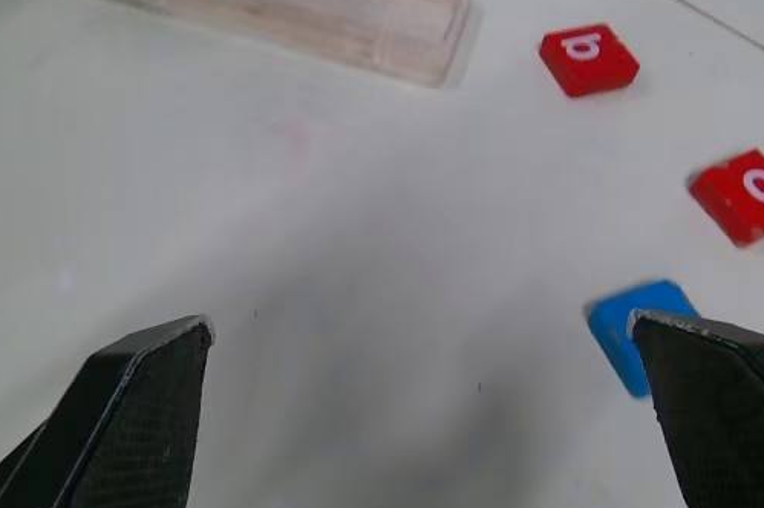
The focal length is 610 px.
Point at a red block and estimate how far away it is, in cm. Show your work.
Position in the image: (587, 60)
Opposite edges: (549, 68), (628, 52)
Size in the image = √((628 - 549)² + (68 - 52)²) = 81 px
Real size ≈ 3.4 cm
Depth = focal length · real size / size in the image = 610 · 3.4 / 81 = 25.6 cm
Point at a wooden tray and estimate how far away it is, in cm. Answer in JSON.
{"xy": [331, 6], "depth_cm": 26.0}
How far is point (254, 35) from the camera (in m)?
0.247
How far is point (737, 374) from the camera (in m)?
0.074
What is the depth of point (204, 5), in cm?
25.2
